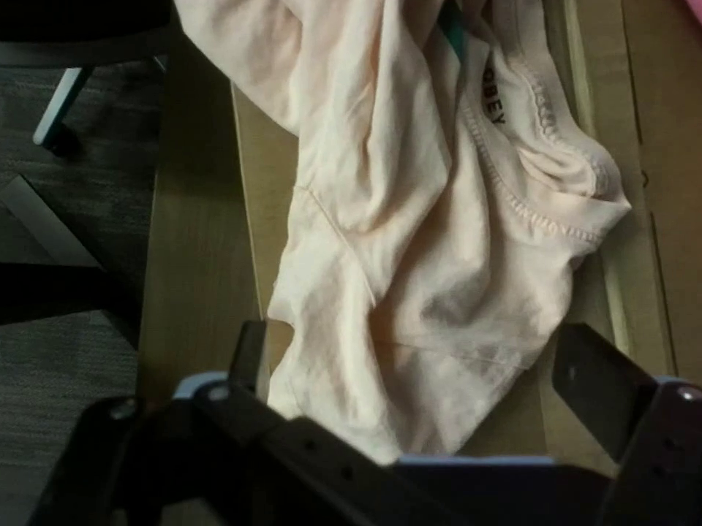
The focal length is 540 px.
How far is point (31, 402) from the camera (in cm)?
122.9
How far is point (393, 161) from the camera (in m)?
0.229
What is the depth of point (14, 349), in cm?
122.8
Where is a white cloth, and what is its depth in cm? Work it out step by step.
Location: (458, 198)
Opposite edges: (288, 233), (609, 158)
Apparent span = √((609 − 288)² + (233 − 158)²) = 330 px
Actual span ≈ 15.6 cm
Distance = focal length × actual span / apparent span = 540 × 15.6 / 330 = 25.5 cm
